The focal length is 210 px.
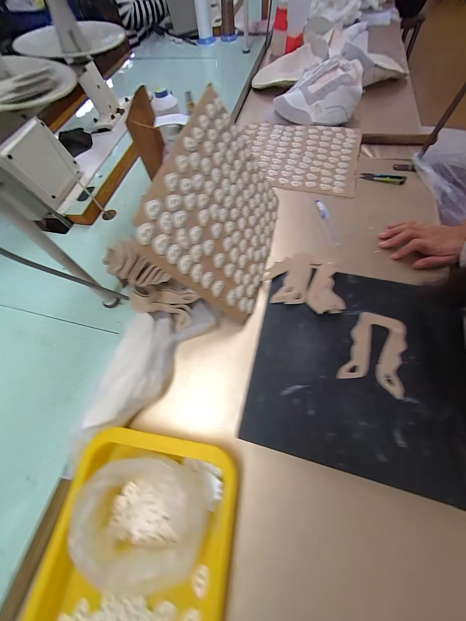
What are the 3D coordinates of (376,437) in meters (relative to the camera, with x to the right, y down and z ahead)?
(0.188, 0.168, 0.279)

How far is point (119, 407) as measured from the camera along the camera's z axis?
0.29m

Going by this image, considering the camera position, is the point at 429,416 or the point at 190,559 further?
the point at 429,416

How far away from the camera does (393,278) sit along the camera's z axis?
1.328 ft

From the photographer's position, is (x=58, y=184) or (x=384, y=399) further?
(x=58, y=184)

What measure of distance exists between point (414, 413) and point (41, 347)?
1.899ft

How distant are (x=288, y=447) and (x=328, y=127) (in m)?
0.77

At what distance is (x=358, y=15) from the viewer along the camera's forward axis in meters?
0.89

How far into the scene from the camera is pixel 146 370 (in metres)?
0.32

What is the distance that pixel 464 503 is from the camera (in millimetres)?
247

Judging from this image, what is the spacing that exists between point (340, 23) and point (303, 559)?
1.72m

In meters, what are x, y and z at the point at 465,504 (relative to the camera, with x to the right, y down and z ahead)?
(0.269, 0.225, 0.246)

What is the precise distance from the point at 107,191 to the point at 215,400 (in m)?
0.52

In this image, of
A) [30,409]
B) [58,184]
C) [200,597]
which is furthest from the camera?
[58,184]

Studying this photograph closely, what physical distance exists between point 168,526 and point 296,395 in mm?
225

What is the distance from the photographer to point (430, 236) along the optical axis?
402mm

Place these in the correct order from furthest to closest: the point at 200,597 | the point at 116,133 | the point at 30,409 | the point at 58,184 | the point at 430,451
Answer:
the point at 116,133 > the point at 58,184 > the point at 30,409 > the point at 430,451 > the point at 200,597

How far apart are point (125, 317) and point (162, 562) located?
0.32m

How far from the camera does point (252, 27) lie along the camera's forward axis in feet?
2.76

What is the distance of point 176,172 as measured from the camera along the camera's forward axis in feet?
0.92

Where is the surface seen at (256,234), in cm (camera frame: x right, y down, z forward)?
(4.5, -14.5, 40.7)

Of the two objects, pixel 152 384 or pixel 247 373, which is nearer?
pixel 152 384

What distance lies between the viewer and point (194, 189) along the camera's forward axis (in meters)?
0.30
